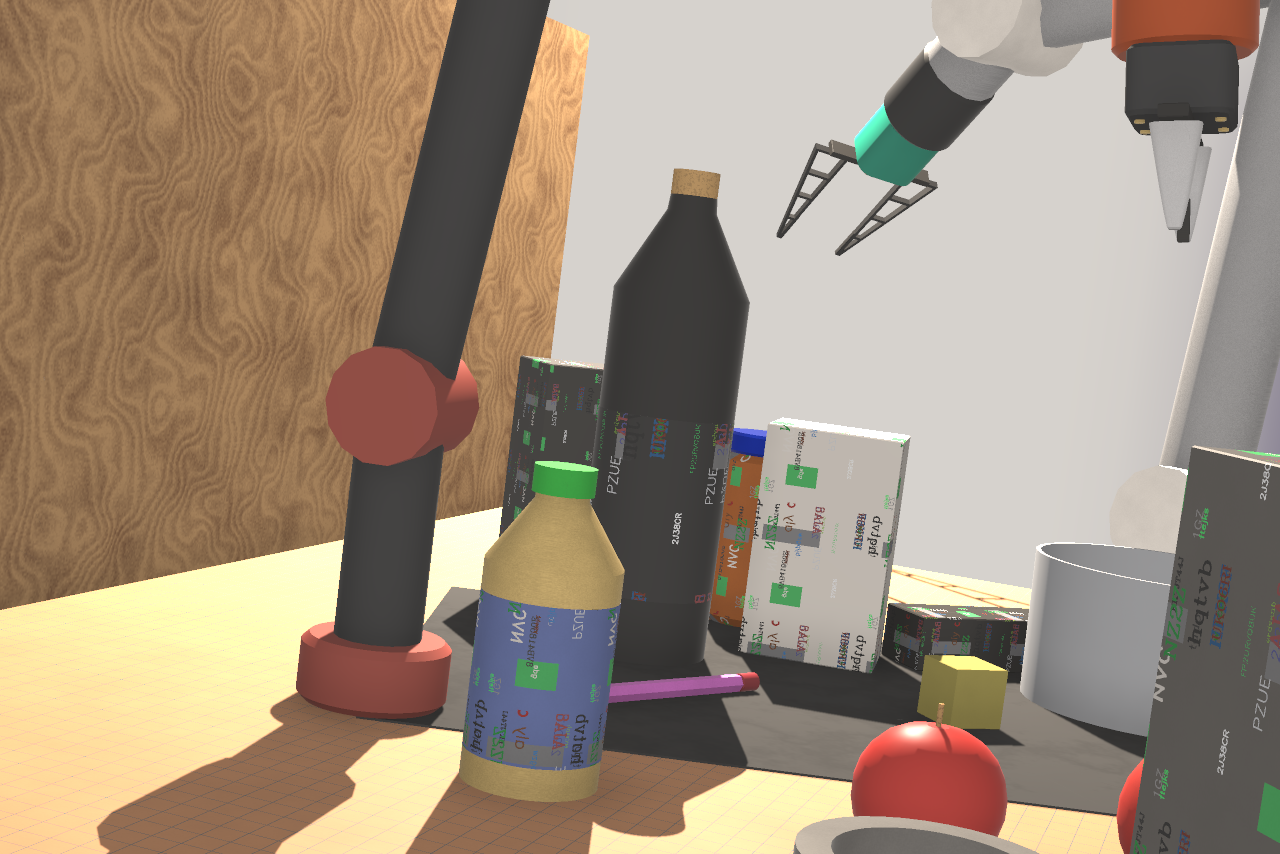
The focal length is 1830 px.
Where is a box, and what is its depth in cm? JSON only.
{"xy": [824, 544], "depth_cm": 121.0}
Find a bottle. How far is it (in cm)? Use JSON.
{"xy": [670, 423], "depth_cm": 113.8}
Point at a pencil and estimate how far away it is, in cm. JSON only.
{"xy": [683, 687], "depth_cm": 107.2}
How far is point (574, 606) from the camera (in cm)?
83.5
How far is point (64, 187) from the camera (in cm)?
108.5
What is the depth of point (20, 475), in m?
1.086
